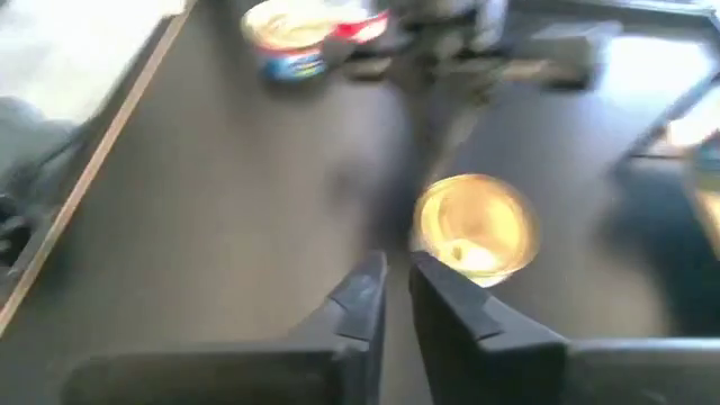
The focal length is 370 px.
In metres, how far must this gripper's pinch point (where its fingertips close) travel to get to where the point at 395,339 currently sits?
0.17

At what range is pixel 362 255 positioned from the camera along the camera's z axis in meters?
0.29

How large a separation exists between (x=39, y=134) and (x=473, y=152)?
38.6 cm

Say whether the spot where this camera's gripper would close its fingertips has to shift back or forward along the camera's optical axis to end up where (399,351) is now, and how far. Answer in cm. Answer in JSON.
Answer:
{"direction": "forward", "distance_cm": 14.4}

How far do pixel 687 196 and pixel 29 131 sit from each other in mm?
598

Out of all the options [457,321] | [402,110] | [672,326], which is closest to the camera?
[457,321]

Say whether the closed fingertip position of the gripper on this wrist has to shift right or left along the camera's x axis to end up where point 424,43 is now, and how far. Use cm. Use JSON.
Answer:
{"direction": "right", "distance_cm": 2.4}

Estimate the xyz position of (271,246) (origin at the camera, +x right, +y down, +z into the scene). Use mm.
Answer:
(-76, 34, 287)

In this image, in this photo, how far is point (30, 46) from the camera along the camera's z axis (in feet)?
1.26

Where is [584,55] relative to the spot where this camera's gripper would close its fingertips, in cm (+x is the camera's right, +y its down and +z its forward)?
(10.3, -9.6, 8.2)

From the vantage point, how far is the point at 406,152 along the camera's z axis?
1.147 ft

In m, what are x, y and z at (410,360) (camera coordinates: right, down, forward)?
(0.028, 0.107, 0.250)

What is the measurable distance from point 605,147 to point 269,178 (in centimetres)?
33.7

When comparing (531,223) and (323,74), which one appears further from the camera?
(323,74)

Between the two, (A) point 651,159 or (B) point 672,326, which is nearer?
(B) point 672,326

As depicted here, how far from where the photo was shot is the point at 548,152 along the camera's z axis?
0.37m

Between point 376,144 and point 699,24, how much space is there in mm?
533

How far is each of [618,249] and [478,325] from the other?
0.32 metres

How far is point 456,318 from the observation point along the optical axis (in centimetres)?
6.7

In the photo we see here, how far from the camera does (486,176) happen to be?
1.123ft

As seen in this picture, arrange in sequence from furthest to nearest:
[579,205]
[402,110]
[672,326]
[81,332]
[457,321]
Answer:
[402,110]
[579,205]
[672,326]
[81,332]
[457,321]

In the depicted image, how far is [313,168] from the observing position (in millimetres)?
331

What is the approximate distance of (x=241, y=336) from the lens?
0.819ft

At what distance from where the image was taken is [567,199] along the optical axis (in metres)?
0.34

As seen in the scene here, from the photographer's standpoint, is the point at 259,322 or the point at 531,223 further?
the point at 531,223

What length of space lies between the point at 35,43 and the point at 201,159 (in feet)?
0.83

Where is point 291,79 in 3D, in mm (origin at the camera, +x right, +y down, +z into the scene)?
(-81, -130, 386)
